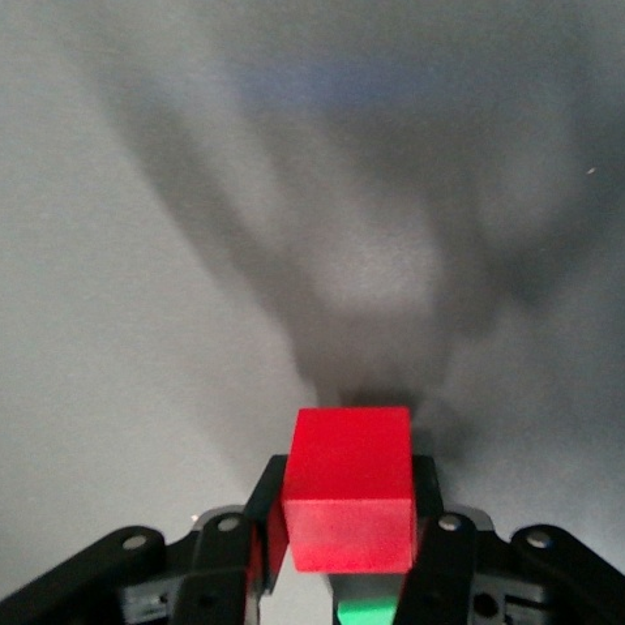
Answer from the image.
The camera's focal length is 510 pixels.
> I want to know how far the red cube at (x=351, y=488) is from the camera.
12.8 cm
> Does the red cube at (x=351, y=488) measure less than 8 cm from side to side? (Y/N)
Y
